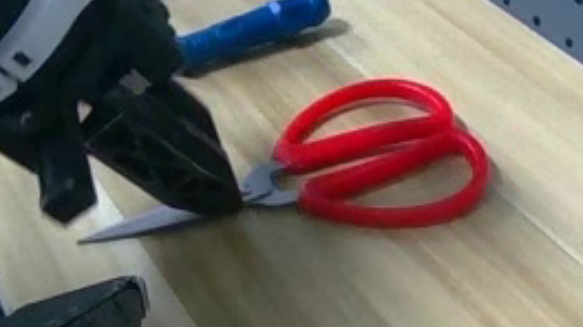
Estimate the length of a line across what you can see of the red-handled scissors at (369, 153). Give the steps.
True size ≈ 8.9 cm
Opposite edges: (274, 153), (484, 153)
Apparent size = 484 - 274 = 210 px
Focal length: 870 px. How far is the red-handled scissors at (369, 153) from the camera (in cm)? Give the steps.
Depth = focal length * true size / apparent size = 870 * 8.9 / 210 = 36.9 cm
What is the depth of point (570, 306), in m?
0.320
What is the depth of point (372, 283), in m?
0.328
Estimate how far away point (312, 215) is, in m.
0.353
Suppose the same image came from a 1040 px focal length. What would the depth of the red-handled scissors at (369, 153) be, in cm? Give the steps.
Depth = focal length * true size / apparent size = 1040 * 8.9 / 210 = 44.1 cm
